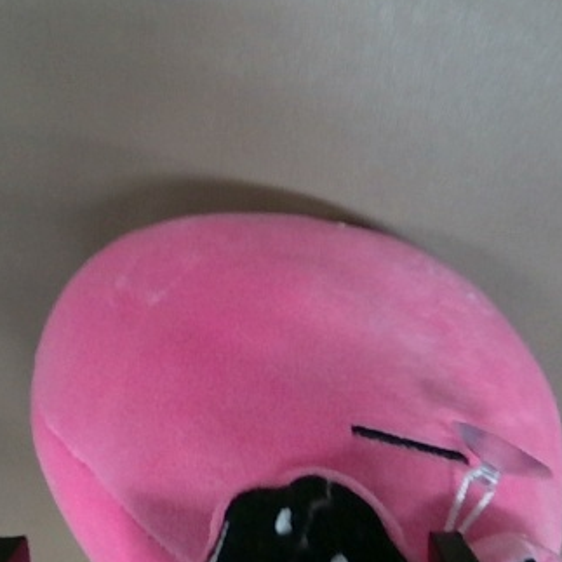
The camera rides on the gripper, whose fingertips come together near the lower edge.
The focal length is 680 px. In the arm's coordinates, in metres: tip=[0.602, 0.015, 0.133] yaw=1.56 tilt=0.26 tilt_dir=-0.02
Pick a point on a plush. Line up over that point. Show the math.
Plush: at (277, 397)
Where the gripper would land: (231, 545)
Gap right in the picture ≈ 0.012 m
Gap up in the picture ≈ 0.023 m
Picture right, in the arm's axes = (cos(yaw), sin(yaw)) = (cos(1.56), sin(1.56)) = (0.011, 1.000)
Picture up, in the arm's axes = (-sin(yaw), cos(yaw)) = (-1.000, 0.011)
Move = gap right × picture right + gap up × picture up = 0.012 × (0.011, 1.000) + 0.023 × (-1.000, 0.011) = (-0.023, 0.012) m
Goal = tip + move = (0.602, 0.015) + (-0.023, 0.012) = (0.579, 0.027) m
Length of the move = √((-0.023)² + 0.012²) = 0.026 m
Lined up before the move (within 0.02 m)? 0.026 ≥ 0.02, so no
